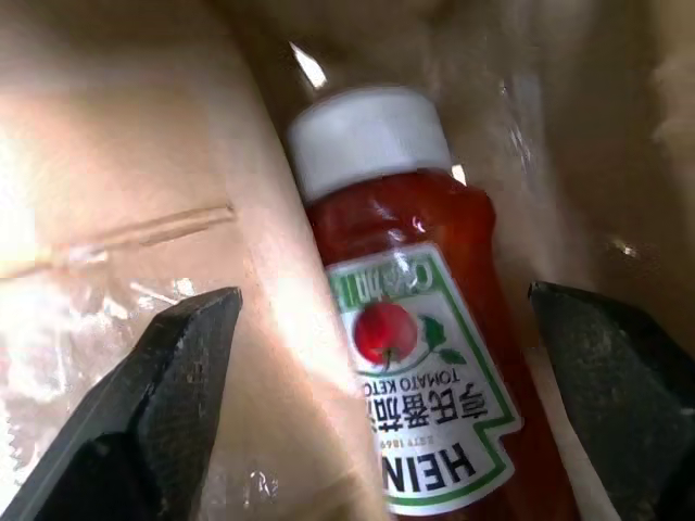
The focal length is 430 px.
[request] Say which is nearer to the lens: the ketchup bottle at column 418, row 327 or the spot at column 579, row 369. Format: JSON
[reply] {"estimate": "spot at column 579, row 369"}
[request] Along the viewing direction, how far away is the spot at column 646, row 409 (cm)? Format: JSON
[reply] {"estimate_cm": 6.5}
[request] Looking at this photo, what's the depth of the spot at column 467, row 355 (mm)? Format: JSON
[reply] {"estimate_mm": 101}
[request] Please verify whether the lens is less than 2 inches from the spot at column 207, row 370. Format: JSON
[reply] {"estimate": false}
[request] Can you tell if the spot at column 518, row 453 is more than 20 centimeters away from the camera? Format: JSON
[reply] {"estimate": false}
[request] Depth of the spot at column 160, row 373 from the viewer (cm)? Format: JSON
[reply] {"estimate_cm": 6.5}
